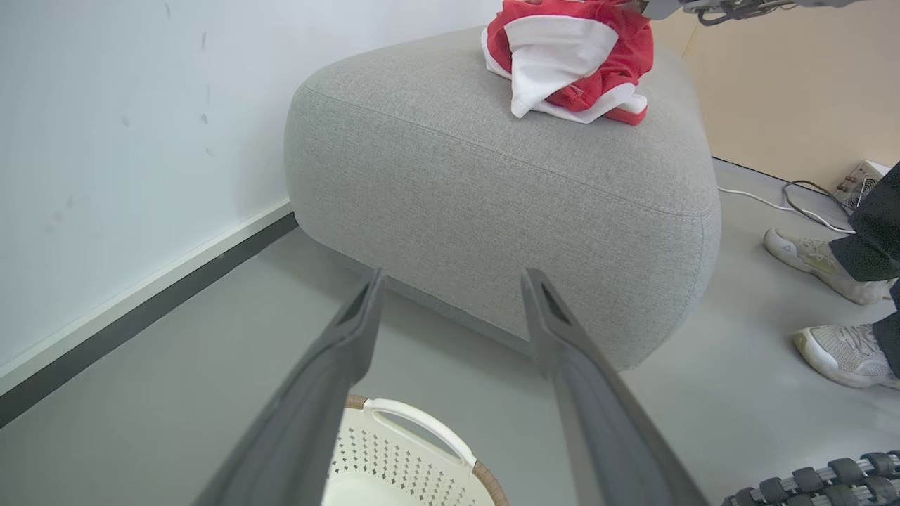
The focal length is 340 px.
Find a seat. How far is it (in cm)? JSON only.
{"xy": [493, 197], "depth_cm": 36.1}
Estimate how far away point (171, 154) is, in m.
0.446
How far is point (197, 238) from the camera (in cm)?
53.0
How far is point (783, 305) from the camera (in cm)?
72.6
